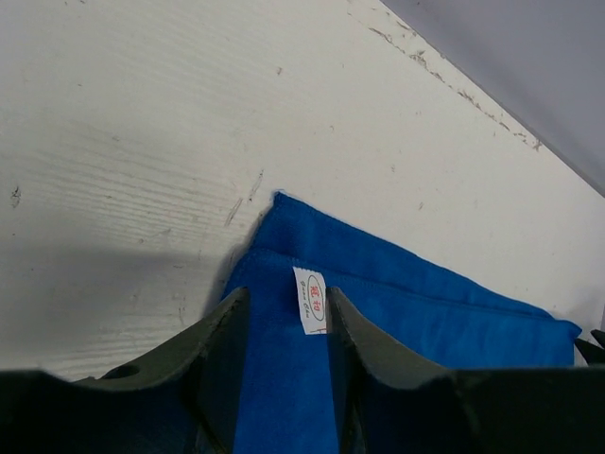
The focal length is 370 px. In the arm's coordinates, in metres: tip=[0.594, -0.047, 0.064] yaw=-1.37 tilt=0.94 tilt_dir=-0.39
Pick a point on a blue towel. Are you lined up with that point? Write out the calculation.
Blue towel: pixel (444, 316)
Where the gripper would land if lowered vertically: (236, 271)
Error right in the image ≈ 0.198 m
Error up in the image ≈ -0.065 m
Image right, in the arm's axes = (cos(yaw), sin(yaw)) = (cos(-1.37), sin(-1.37)) = (0.199, -0.980)
Image up, in the arm's axes = (-sin(yaw), cos(yaw)) = (0.980, 0.199)
Move = error right * image right + error up * image up = 0.198 * (0.199, -0.980) + (-0.065) * (0.980, 0.199) = (-0.024, -0.207) m
New position = tip + move = (0.594, -0.047) + (-0.024, -0.207) = (0.570, -0.254) m
Length of the move = sqrt((-0.024)^2 + (-0.207)^2) = 0.208 m
Lined up (within 0.02 m)? 0.208 >= 0.02, so no
